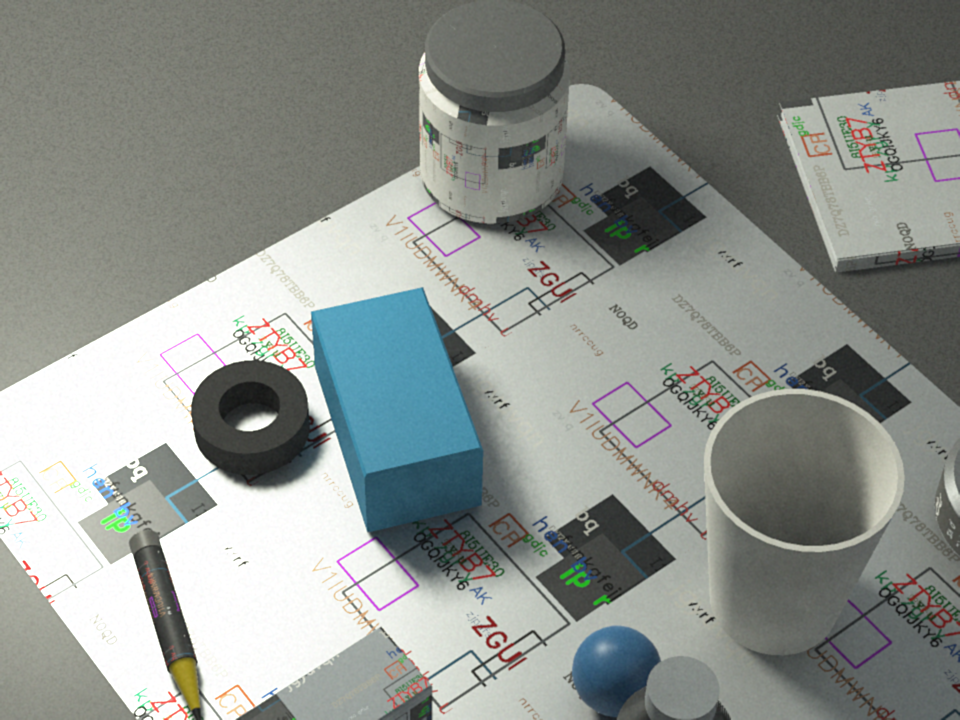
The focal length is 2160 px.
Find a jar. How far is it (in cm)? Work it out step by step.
Position in the image: (493, 111)
Edges: (420, 111), (567, 111)
Span in pixels = 567 − 420 = 147 px
Real span ≈ 8.0 cm
Distance from the camera = focal length × real span / span in pixels = 2160 × 8.0 / 147 = 117.6 cm
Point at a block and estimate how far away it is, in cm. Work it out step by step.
Position in the image: (397, 409)
Edges: (364, 300), (432, 516)
Span in pixels = √((432 − 364)² + (516 − 300)²) = 226 px
Real span ≈ 11.9 cm
Distance from the camera = focal length × real span / span in pixels = 2160 × 11.9 / 226 = 113.7 cm
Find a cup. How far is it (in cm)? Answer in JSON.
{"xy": [797, 497], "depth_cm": 105.8}
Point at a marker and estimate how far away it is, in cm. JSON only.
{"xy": [167, 615], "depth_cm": 104.2}
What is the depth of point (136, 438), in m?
1.127
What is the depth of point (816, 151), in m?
1.249
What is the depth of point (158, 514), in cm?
109.7
